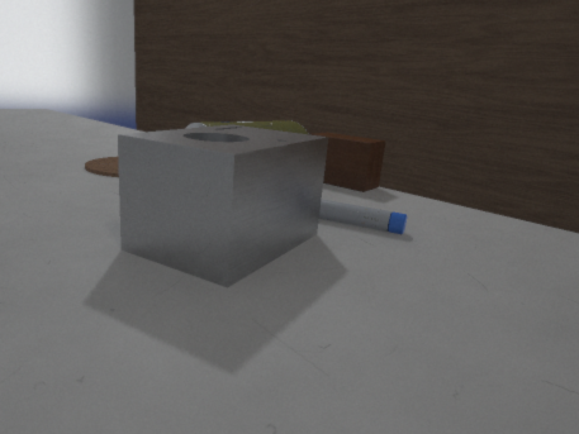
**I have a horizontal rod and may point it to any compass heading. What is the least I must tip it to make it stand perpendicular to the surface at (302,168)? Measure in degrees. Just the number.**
0

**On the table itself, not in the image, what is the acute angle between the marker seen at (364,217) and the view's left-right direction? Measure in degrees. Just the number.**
22

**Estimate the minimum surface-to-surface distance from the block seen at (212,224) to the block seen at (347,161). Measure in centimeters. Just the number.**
15.6

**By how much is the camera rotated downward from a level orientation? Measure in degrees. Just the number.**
17

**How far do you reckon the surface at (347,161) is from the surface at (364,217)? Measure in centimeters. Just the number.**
14.0

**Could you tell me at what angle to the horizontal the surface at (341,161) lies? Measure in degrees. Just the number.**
90

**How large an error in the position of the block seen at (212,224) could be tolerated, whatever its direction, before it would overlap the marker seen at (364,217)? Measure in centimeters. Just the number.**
2.9

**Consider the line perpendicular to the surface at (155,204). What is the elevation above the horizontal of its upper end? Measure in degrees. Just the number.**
0

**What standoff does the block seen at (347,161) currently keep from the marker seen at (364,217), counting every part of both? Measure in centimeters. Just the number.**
10.8

